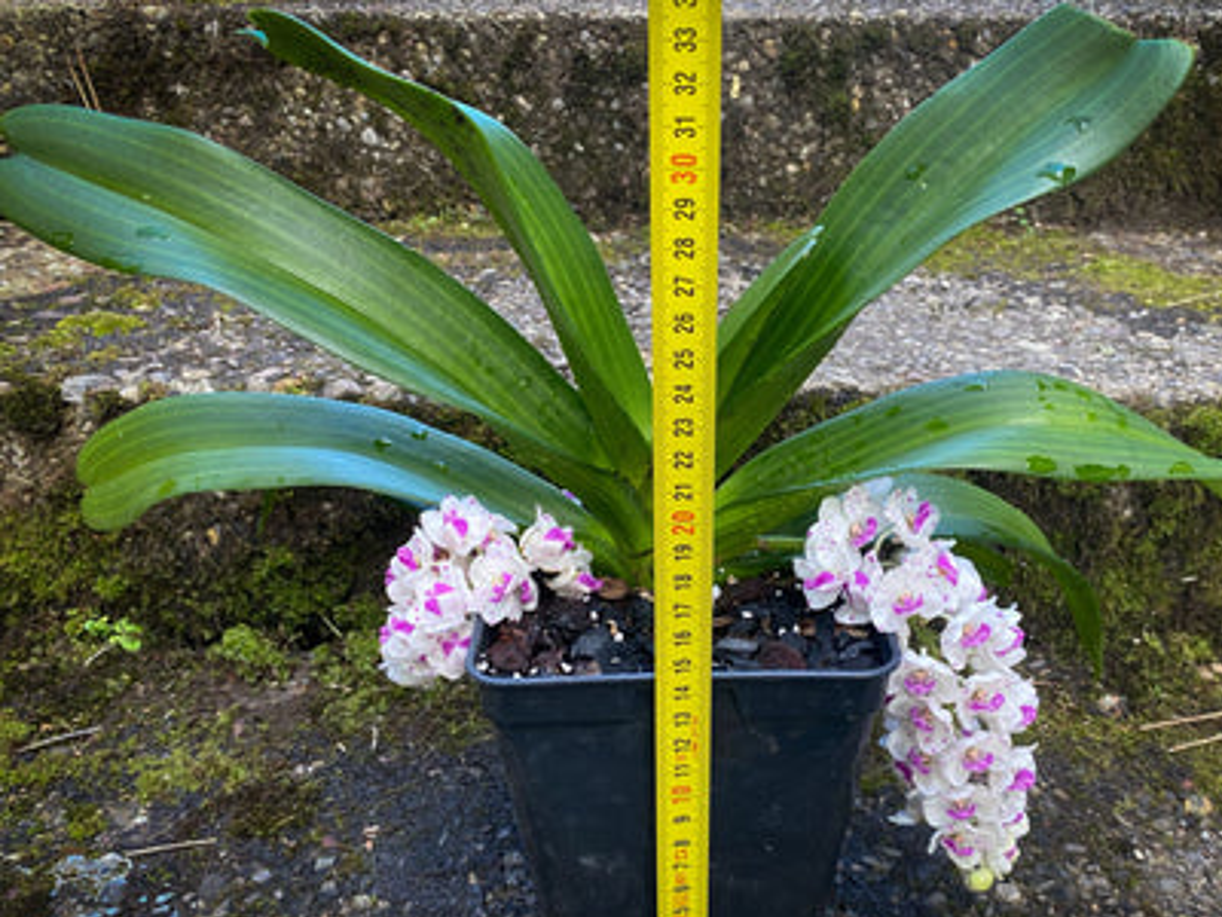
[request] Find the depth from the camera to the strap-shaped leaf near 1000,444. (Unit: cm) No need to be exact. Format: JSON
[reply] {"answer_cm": 51}
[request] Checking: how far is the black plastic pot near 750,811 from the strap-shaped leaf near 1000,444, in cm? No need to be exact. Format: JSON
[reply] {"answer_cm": 15}
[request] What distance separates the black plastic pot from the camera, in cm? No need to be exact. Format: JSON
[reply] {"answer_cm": 53}
